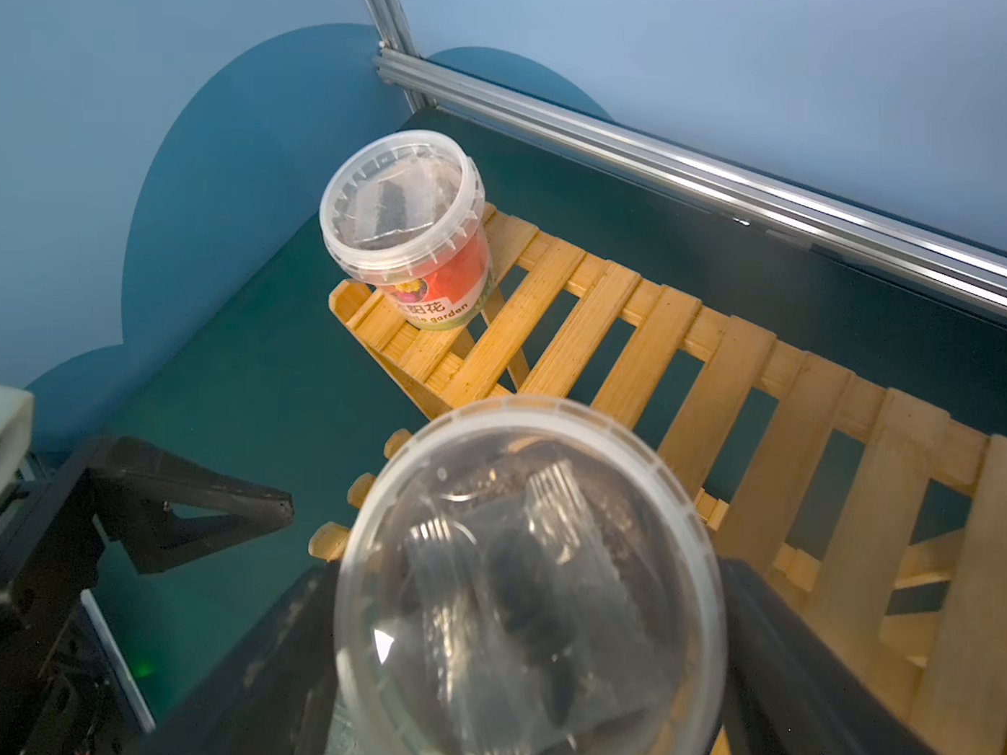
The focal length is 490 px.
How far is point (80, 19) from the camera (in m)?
0.49
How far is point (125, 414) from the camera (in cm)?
62.3
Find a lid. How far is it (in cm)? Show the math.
Pixel: (530, 624)
Edges: (337, 587), (719, 587)
Span in pixels = 719 - 337 = 382 px
Physical span ≈ 6.6 cm
Distance = focal length * physical span / span in pixels = 490 * 6.6 / 382 = 8.5 cm
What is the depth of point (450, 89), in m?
0.69
